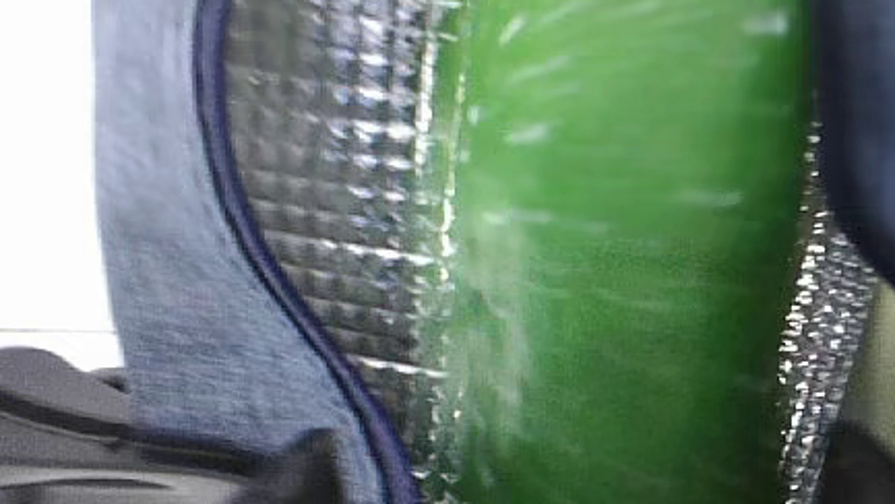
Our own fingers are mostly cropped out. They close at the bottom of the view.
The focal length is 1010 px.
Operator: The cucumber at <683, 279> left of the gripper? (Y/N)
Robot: N
